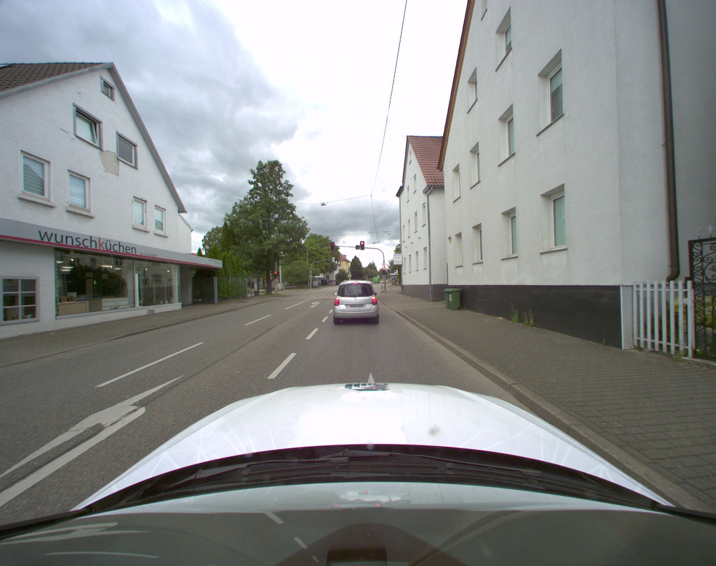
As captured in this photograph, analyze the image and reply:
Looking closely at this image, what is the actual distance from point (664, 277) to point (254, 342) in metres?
8.70

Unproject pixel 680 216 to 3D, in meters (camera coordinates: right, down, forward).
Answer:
(5.89, -1.19, 4.97)

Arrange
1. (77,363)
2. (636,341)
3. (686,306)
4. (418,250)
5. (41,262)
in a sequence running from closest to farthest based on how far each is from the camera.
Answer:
1. (686,306)
2. (636,341)
3. (77,363)
4. (41,262)
5. (418,250)

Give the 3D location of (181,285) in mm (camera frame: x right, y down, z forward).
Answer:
(-14281, 342, 21071)

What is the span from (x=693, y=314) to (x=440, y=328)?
4707mm

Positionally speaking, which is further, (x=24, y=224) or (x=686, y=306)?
(x=24, y=224)

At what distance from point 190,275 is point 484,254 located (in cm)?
2145

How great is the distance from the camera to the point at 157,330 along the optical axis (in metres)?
10.1

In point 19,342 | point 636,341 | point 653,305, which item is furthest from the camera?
point 19,342

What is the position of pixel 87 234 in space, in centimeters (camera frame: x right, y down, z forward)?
(-1135, -192, 1103)

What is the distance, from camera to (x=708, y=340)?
4021 millimetres

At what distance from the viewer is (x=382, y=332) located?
7932 mm

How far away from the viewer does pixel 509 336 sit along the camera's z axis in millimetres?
6325

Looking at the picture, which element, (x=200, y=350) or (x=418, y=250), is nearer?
(x=200, y=350)

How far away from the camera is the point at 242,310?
1716cm

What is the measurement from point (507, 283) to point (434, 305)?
6197mm

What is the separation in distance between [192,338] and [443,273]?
13.5 metres

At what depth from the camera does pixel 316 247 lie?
73271mm

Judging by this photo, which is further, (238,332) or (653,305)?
(238,332)

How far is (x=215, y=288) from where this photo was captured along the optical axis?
21.4 m

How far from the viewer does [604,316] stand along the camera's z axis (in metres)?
5.23

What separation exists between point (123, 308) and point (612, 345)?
1811 cm

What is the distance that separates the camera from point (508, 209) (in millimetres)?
8382
